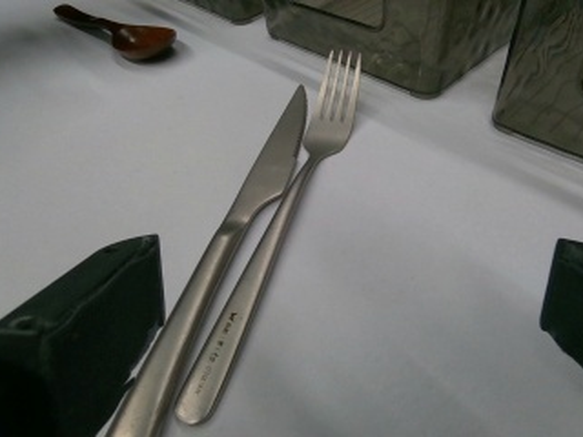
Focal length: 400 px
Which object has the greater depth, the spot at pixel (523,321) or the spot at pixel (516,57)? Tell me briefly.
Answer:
It's the spot at pixel (516,57).
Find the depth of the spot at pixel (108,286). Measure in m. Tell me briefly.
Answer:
I'd say 0.064 m.
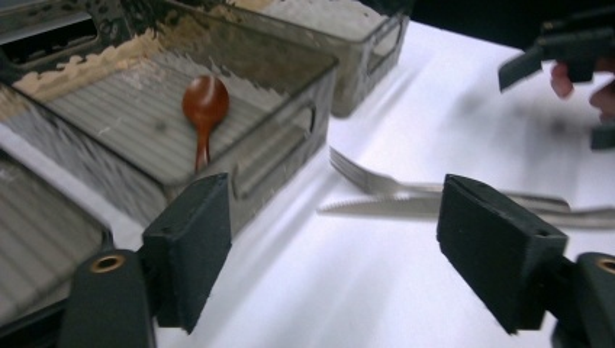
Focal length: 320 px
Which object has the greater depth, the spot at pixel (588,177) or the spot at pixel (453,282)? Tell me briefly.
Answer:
It's the spot at pixel (588,177).
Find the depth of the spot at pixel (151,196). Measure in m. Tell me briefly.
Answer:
I'd say 0.155 m.
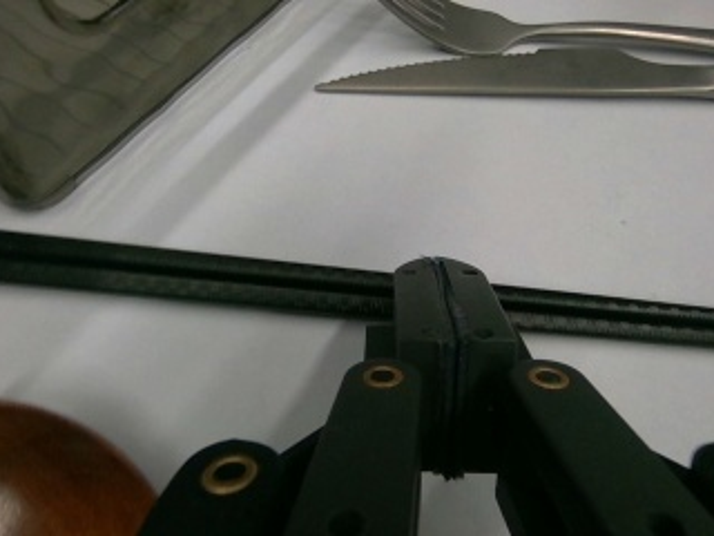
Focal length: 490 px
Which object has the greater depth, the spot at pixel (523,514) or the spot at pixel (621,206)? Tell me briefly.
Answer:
It's the spot at pixel (621,206).
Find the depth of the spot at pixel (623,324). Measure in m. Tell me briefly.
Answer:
I'd say 0.113 m.
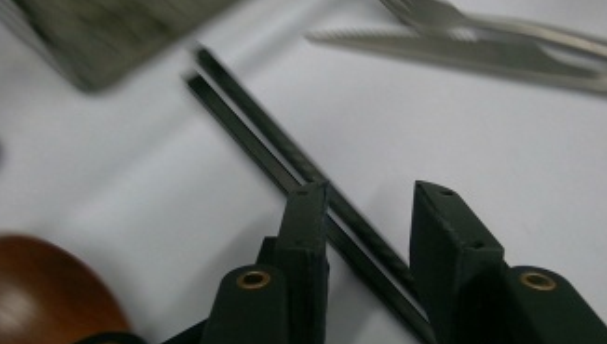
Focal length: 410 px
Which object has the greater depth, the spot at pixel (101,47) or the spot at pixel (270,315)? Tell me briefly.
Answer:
It's the spot at pixel (101,47).
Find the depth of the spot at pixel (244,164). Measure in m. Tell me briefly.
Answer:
I'd say 0.143 m.
